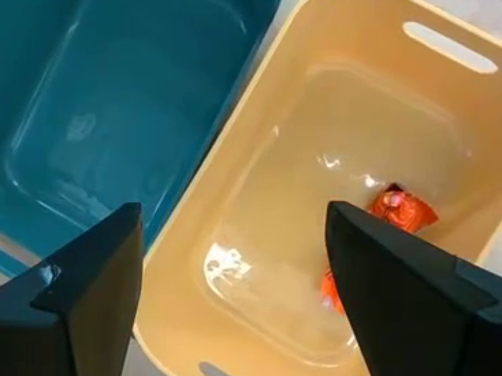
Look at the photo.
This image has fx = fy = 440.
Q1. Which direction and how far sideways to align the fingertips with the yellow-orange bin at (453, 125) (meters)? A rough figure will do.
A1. right 0.13

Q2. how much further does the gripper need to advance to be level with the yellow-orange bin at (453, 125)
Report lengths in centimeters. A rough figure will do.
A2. 15

